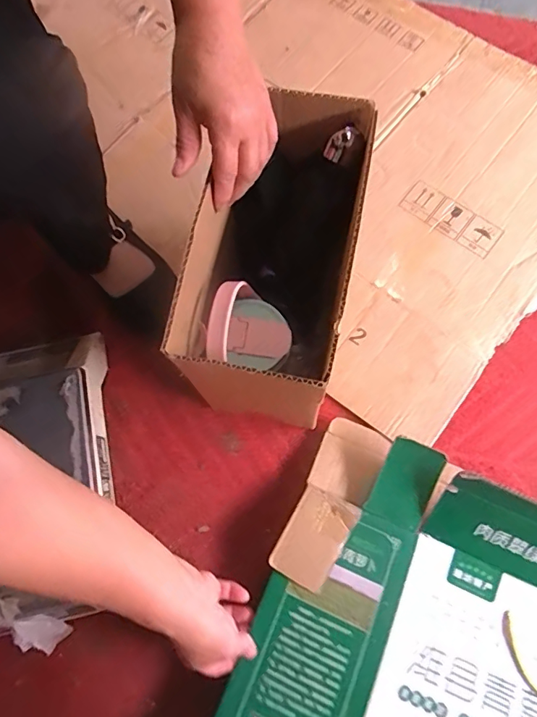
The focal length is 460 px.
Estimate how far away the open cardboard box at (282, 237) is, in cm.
46.0
